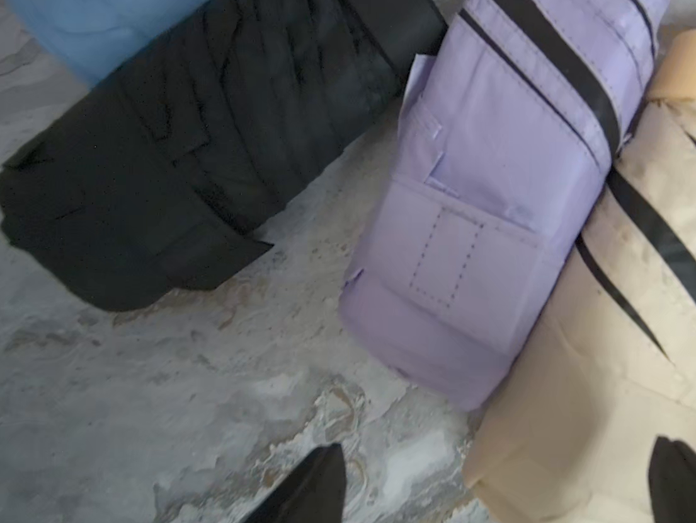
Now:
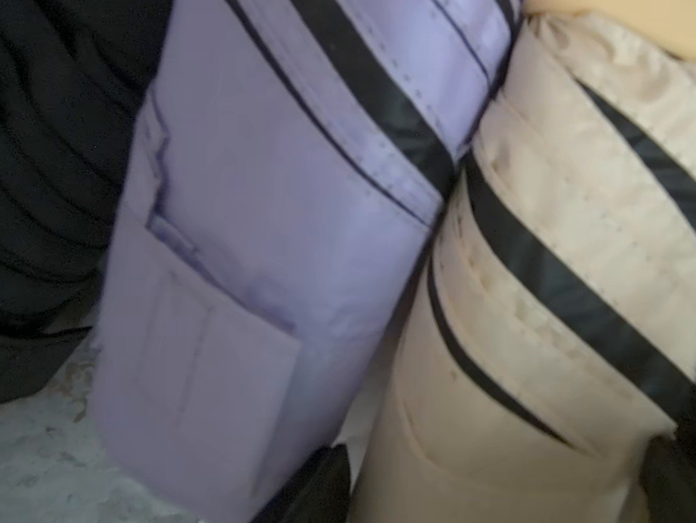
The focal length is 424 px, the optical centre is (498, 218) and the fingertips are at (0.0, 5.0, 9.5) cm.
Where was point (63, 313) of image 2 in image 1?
[261, 226]
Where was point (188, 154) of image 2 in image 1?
[459, 136]
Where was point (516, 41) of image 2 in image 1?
[646, 107]
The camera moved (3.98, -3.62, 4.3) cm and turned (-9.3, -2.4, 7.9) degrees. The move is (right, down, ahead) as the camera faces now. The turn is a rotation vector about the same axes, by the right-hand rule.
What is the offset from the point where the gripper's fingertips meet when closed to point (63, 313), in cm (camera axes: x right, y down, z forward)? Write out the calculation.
Match in image 1: (261, 226)
Lens distortion: small
With the camera's turn undone = (261, 226) rotated by (9.3, 2.4, -7.9) degrees = (281, 188)
Shift in x = 281 - 63 = 218 px
Pixels from centre = 281 - 498 = -217 px
Depth = (focal length * move right - pixels from centre * move ahead) / shift = (424 * 3.98 - (-217) * 4.3) / 218 = (1687.52 - (-933.1)) / 218 = 2620.62 / 218 = 12.0 cm
Right of the camera ~ -12.3 cm
Down from the camera ~ 2.5 cm
From the fingertips = (right, down, depth) - fingertips = (-12.3, 2.5, 12.0) - (0.0, 5.0, 9.5) = (-12.3, -2.5, 2.5) cm
Between the fingers? no
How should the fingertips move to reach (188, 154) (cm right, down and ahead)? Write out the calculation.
Match in image 1: (459, 136)
Lens distortion: small
With the camera's turn undone = (459, 136) rotated by (9.3, 2.4, -7.9) degrees = (459, 68)
Shift in x = 459 - 188 = 271 px
Pixels from centre = 459 - 498 = -39 px
Depth = (focal length * move right - pixels from centre * move ahead) / shift = (424 * 3.98 - (-39) * 4.3) / 271 = (1687.52 - (-167.7)) / 271 = 1855.22 / 271 = 6.8 cm
Right of the camera = (x - centre x) * depth / focal length = (188 - 498) * 6.8 / 424 = -5.0 cm
Down from the camera = (y - centre y) * depth / focal length = (154 - 218) * 6.8 / 424 = -1.0 cm
From the fingertips = (right, down, depth) - fingertips = (-5.0, -1.0, 6.8) - (0.0, 5.0, 9.5) = (-5.0, -6.0, -2.7) cm
Between the fingers? no
